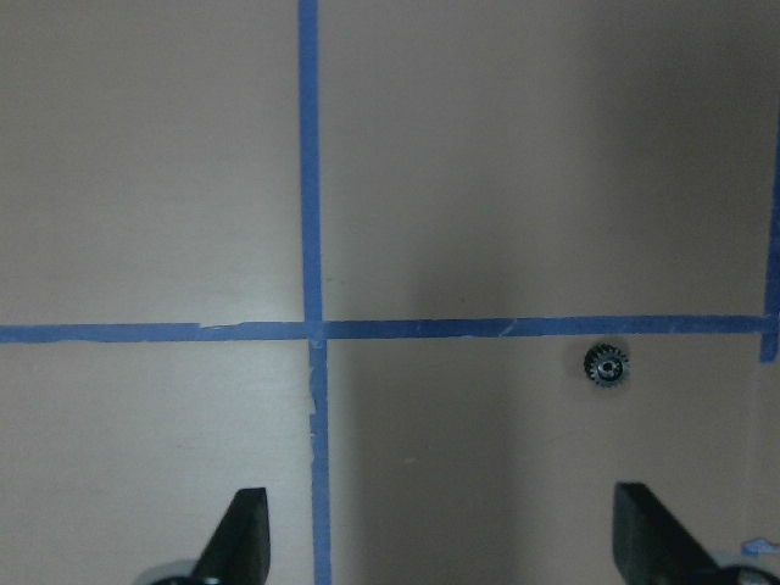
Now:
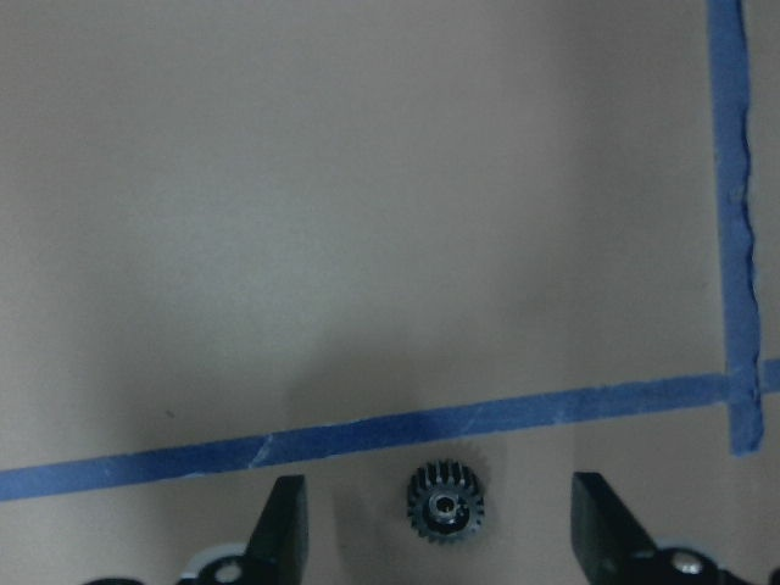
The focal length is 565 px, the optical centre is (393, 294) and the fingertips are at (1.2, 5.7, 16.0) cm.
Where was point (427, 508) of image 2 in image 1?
[597, 368]
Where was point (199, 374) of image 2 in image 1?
[481, 278]
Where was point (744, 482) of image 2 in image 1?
[764, 379]
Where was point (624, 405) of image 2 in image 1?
[707, 327]
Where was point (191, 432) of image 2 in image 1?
[471, 311]
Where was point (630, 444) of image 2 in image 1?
[707, 350]
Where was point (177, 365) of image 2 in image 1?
[470, 271]
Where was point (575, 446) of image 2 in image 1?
[679, 347]
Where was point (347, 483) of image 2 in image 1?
[552, 351]
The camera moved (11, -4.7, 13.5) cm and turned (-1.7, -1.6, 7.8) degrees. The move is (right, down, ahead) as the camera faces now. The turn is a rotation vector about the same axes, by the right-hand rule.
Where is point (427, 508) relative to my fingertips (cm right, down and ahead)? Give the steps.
Match in image 1: (597, 368)
Lens distortion: small
Without the rotation = (597, 368) rotated by (1.7, 1.6, -7.8) degrees = (622, 322)
Shift in x = 622 - 427 = 195 px
Pixels from centre = 622 - 393 = 229 px
Depth = (focal length × move right - pixels from centre × move ahead) / shift = (565 × 11 - 229 × 13.5) / 195 = (6215 - 3091.5) / 195 = 3123.5 / 195 = 16.0 cm
Right of the camera = (x - centre x) × depth / focal length = (427 - 393) × 16.0 / 565 = 1.0 cm
Down from the camera = (y - centre y) × depth / focal length = (508 - 294) × 16.0 / 565 = 6.1 cm
From the fingertips = (right, down, depth) - fingertips = (1.0, 6.1, 16.0) - (1.2, 5.7, 16.0) = (-0.2, 0.4, 0.0) cm
If I closed now, would that point be between the fingertips? yes
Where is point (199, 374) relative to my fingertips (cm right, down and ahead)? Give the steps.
Match in image 1: (481, 278)
Lens distortion: small
Without the rotation = (481, 278) rotated by (1.7, 1.6, -7.8) degrees = (493, 248)
Shift in x = 493 - 199 = 294 px
Pixels from centre = 493 - 393 = 100 px
Depth = (focal length × move right - pixels from centre × move ahead) / shift = (565 × 11 - 100 × 13.5) / 294 = (6215 - 1350) / 294 = 4865 / 294 = 16.5 cm
Right of the camera = (x - centre x) × depth / focal length = (199 - 393) × 16.5 / 565 = -5.7 cm
Down from the camera = (y - centre y) × depth / focal length = (374 - 294) × 16.5 / 565 = 2.3 cm
From the fingertips = (right, down, depth) - fingertips = (-5.7, 2.3, 16.5) - (1.2, 5.7, 16.0) = (-6.9, -3.4, 0.5) cm
If I closed now, would that point be between the fingertips? no
